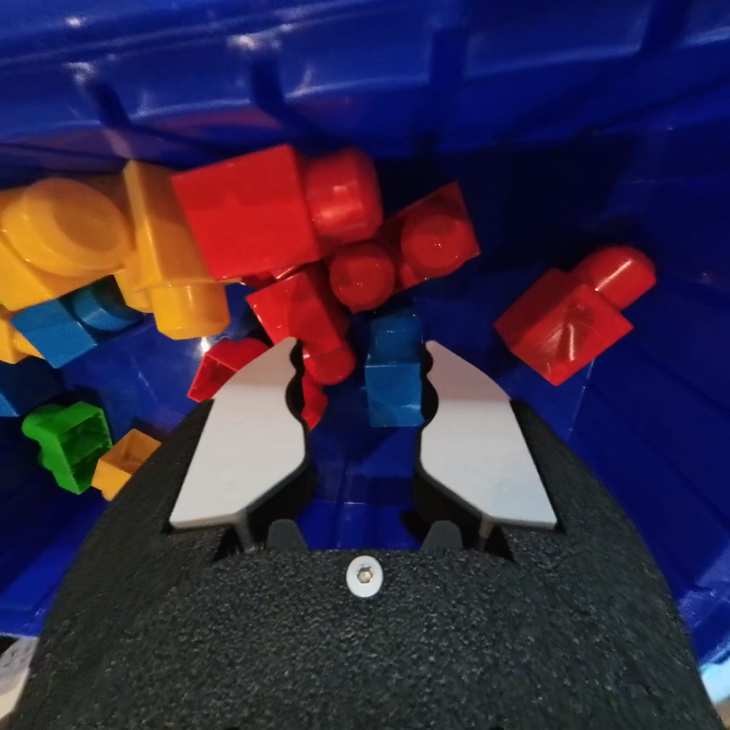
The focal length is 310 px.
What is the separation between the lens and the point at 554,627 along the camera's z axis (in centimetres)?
4.3

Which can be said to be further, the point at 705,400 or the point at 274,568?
the point at 705,400

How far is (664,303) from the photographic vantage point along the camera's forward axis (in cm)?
12.2

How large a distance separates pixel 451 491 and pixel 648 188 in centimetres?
15.3

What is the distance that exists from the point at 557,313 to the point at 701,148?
0.068m

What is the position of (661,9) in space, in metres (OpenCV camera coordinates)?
(0.043, -0.051, 0.044)

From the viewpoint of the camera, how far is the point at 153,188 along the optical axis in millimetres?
102

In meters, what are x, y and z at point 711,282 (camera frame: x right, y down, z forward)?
(0.117, -0.028, 0.104)

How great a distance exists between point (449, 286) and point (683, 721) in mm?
145

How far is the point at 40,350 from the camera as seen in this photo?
16.4 centimetres

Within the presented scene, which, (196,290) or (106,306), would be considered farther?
(106,306)

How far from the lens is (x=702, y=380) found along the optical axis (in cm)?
10.7

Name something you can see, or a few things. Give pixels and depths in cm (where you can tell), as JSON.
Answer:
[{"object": "bin", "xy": [395, 71], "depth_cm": 5.2}, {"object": "green block", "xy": [67, 438]}, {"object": "small blue block", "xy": [395, 379], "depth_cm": 13.5}, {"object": "single red block", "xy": [565, 316], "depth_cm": 12.6}]

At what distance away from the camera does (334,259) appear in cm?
12.1

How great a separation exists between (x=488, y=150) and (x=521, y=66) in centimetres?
9.0

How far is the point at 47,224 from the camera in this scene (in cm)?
8.8

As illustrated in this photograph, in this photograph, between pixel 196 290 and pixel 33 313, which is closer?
pixel 196 290

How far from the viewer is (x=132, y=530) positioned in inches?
2.29
